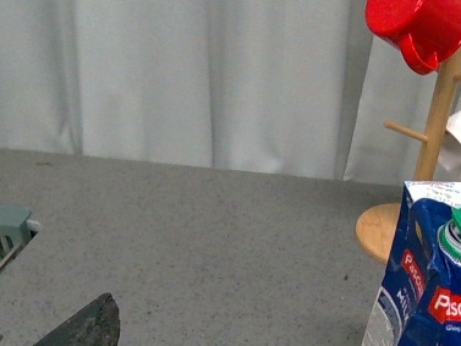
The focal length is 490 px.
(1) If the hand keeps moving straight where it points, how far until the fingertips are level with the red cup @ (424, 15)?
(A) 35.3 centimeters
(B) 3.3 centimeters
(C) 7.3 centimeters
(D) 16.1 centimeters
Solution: (A)
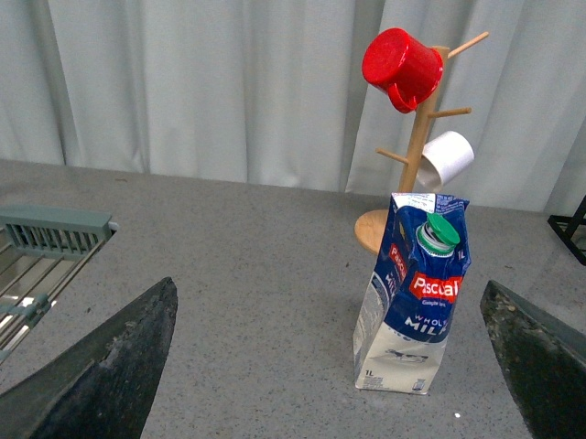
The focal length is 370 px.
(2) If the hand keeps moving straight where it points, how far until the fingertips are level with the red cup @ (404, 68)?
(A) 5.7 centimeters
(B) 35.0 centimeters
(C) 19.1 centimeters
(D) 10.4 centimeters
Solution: (B)
